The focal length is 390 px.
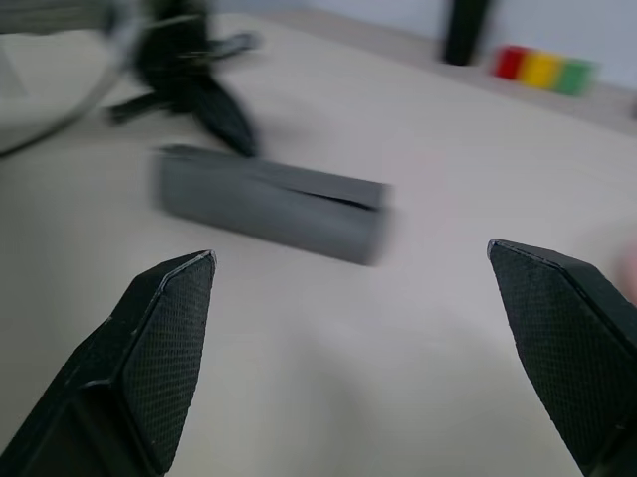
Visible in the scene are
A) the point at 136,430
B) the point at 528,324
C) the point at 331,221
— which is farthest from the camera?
the point at 331,221

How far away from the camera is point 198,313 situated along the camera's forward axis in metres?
0.088

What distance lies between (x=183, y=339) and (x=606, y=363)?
7.3 centimetres

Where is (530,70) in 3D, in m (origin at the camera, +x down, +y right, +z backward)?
(-0.245, 0.316, -0.570)

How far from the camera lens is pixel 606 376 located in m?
0.061

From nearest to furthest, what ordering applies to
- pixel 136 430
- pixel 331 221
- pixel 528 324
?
pixel 136 430 < pixel 528 324 < pixel 331 221

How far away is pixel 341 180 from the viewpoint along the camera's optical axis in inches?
10.18

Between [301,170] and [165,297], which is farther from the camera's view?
[301,170]

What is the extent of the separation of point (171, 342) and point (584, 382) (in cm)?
7.2

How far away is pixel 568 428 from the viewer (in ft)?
0.229

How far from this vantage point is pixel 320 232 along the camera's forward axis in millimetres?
250

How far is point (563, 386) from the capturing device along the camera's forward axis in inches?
2.79

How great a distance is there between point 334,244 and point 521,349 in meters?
0.169

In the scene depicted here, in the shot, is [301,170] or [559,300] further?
[301,170]

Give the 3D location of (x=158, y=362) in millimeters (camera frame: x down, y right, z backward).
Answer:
(21, -26, -67)

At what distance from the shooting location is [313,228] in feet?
0.823

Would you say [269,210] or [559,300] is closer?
[559,300]

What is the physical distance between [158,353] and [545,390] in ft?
0.239

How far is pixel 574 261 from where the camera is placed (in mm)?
76

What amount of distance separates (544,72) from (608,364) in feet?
2.063

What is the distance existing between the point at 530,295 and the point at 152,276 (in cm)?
7.7

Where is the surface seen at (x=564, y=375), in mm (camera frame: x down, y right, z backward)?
(25, 45, -71)

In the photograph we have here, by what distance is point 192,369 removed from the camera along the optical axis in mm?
82
